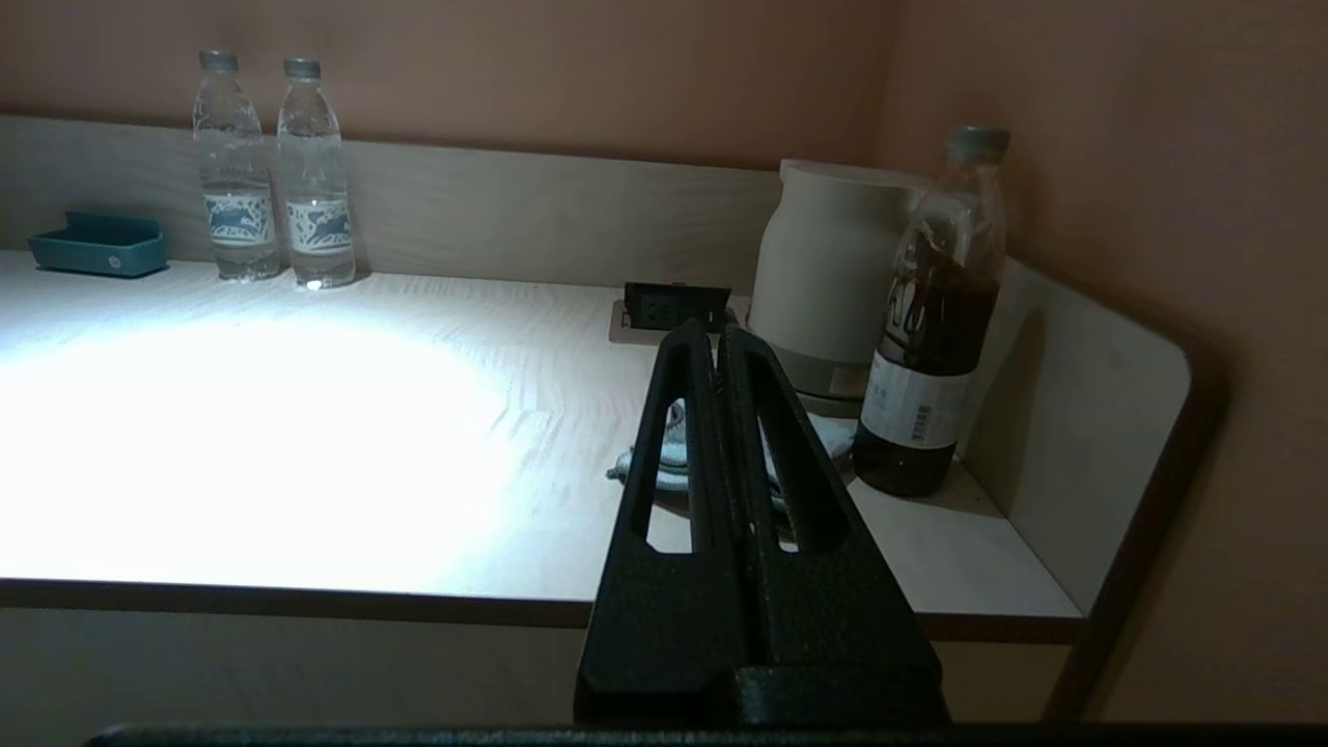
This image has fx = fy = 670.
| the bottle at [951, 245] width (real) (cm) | 6 |
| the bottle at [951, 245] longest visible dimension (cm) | 23 |
